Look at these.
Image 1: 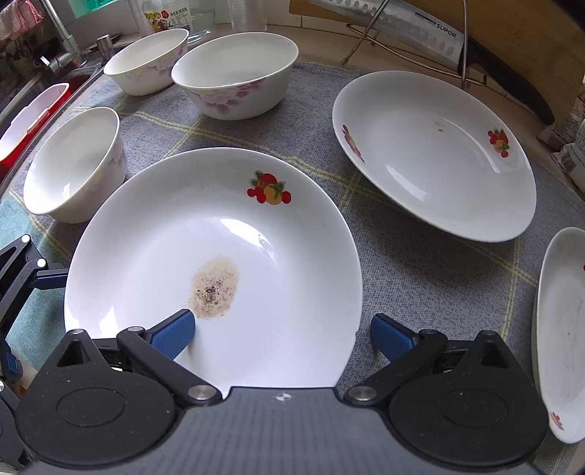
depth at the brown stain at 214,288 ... 0.159 metres
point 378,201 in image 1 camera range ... 0.183 metres
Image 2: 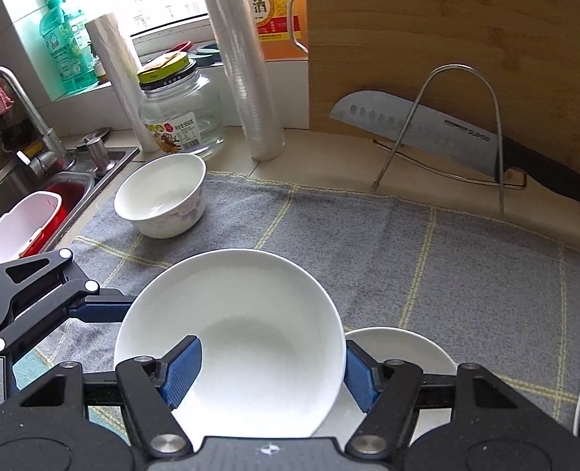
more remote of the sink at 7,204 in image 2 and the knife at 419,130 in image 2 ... The sink
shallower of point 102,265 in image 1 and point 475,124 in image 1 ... Point 102,265 in image 1
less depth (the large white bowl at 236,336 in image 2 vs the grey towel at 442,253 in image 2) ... The large white bowl
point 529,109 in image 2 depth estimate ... 0.242 metres
